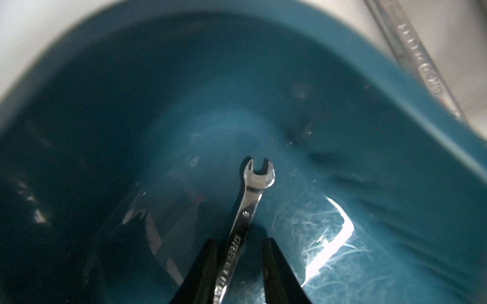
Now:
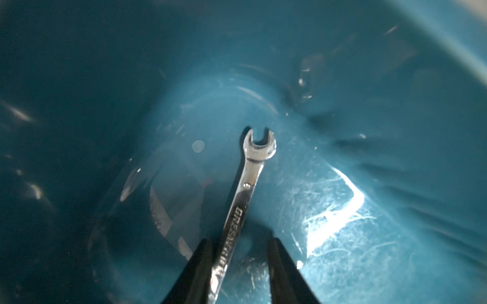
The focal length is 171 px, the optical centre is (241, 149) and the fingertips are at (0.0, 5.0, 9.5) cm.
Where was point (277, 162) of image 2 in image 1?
[278, 192]
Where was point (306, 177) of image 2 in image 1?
[305, 208]
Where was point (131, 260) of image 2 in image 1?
[124, 285]
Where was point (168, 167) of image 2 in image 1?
[171, 190]
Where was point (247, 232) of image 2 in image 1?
[244, 261]
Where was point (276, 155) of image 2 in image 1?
[276, 185]
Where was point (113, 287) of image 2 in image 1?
out of view
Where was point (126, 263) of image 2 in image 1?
[120, 289]
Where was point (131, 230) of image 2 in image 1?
[127, 255]
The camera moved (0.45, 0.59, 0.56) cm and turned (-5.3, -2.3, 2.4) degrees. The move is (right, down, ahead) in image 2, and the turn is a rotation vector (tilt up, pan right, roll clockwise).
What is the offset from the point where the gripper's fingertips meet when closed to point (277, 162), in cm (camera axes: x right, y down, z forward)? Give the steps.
Match in image 1: (278, 192)
Lens distortion: small, but non-square pixels can throw off triangulation
Depth by eye ≈ 8.4 cm
Right of the camera = (x - centre x) * depth / focal length = (277 - 241) * 8.4 / 171 = 1.8 cm
Down from the camera = (y - centre y) * depth / focal length = (162 - 149) * 8.4 / 171 = 0.6 cm
Offset = (right, down, depth) - fingertips = (1.8, 0.6, 8.4) - (0.0, 5.0, 9.5) = (1.8, -4.4, -1.1) cm
Would the fingertips close on that exact spot? no
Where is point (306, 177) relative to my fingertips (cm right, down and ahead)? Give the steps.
Match in image 1: (305, 208)
Lens distortion: small, but non-square pixels can throw off triangulation
Depth by eye ≈ 8.5 cm
Right of the camera = (x - centre x) * depth / focal length = (306 - 241) * 8.5 / 171 = 3.2 cm
Down from the camera = (y - centre y) * depth / focal length = (177 - 149) * 8.5 / 171 = 1.4 cm
Offset = (right, down, depth) - fingertips = (3.2, 1.4, 8.5) - (0.0, 5.0, 9.5) = (3.2, -3.6, -1.0) cm
Would the fingertips close on that exact spot? no
